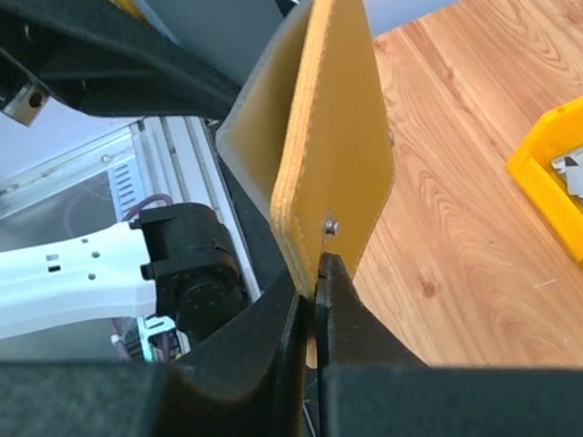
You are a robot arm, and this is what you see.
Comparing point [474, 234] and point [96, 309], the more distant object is point [474, 234].
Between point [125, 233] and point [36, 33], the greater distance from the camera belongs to point [125, 233].
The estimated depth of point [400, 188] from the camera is 58.9 cm.
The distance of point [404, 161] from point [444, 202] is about 6.8 cm.
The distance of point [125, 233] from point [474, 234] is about 31.8 cm.
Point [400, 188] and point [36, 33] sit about 44.8 cm from each other.
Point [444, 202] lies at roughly 56.7 cm from the camera.
